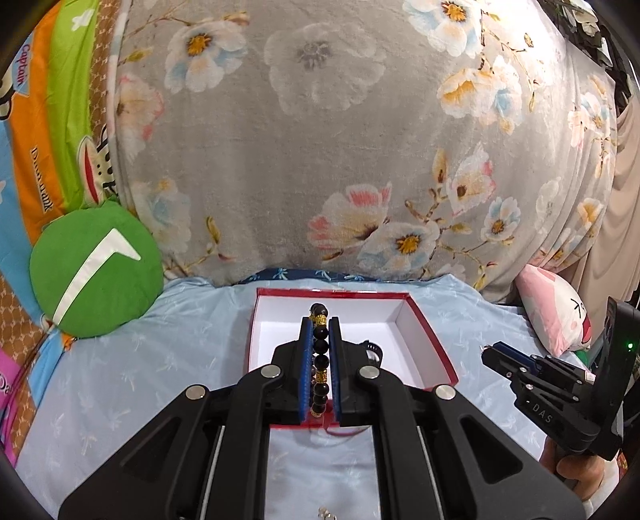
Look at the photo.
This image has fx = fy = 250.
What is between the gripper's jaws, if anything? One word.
Bracelet
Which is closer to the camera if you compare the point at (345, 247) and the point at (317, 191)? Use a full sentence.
Of the two, the point at (345, 247) and the point at (317, 191), the one nearest the camera is the point at (317, 191).
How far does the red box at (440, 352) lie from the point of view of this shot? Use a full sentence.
The red box at (440, 352) sits 39cm from the camera.
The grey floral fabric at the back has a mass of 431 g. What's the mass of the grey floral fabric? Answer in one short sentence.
The grey floral fabric has a mass of 431 g.
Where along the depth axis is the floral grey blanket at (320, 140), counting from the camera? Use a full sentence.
In camera coordinates, the floral grey blanket at (320, 140) has a depth of 43cm.
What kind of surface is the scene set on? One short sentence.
It's set on a bed with a light blue sheet.
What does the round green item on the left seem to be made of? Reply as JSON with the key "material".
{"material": "fabric"}
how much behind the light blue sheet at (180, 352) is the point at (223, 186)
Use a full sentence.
Behind the light blue sheet at (180, 352), at a greater camera distance, sits the point at (223, 186), by 7cm.
